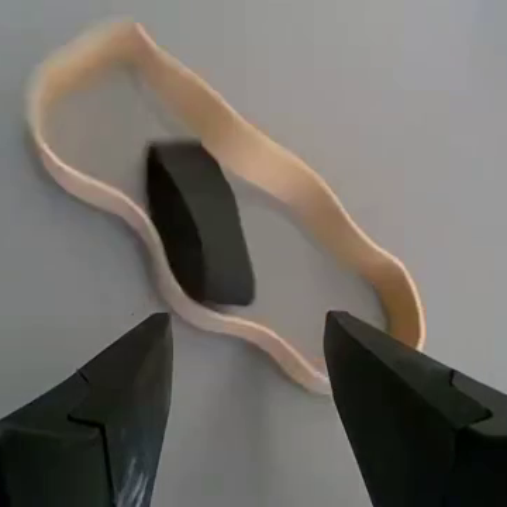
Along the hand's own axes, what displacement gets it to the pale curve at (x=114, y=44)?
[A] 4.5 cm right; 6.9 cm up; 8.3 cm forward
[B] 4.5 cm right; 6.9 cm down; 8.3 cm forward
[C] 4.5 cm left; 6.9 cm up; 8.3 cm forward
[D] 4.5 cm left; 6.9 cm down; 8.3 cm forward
[C] 4.5 cm left; 6.9 cm up; 8.3 cm forward
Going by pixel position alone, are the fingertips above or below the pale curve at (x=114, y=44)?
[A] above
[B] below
[B] below
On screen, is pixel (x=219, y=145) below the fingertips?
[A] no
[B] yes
[A] no
